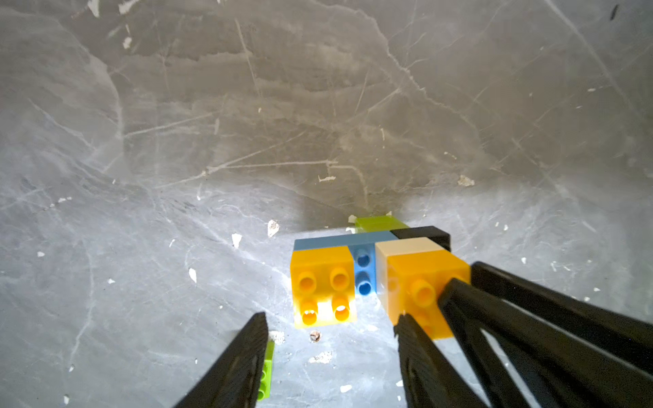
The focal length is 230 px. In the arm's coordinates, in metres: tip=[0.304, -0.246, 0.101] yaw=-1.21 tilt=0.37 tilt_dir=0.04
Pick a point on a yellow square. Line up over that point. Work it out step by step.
Yellow square: at (323, 286)
Going straight down, the gripper lands at: (324, 301)
Offset right in the picture ~ 0.001 m
Offset up in the picture ~ 0.007 m
Picture right, in the arm's axes = (cos(yaw), sin(yaw)) = (cos(-1.21), sin(-1.21)) = (0.353, -0.936)
Picture up, in the arm's axes = (-sin(yaw), cos(yaw)) = (0.936, 0.353)
Move = offset right * picture right + offset up * picture up = 0.001 * (0.353, -0.936) + 0.007 * (0.936, 0.353) = (0.007, 0.002) m
Target = tip + move = (0.304, -0.246) + (0.007, 0.002) = (0.311, -0.244) m
Distance to move = sqrt(0.007**2 + 0.002**2) = 0.007 m
Already lined up (within 0.02 m)? 0.007 < 0.02, so yes
